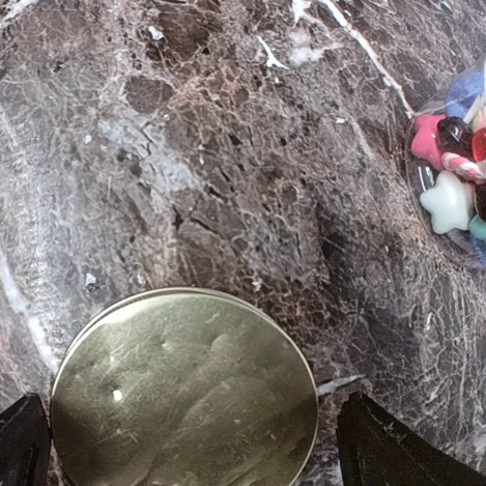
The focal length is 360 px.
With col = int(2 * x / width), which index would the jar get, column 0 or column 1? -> Column 1.
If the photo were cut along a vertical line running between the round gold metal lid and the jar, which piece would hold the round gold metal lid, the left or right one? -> Left.
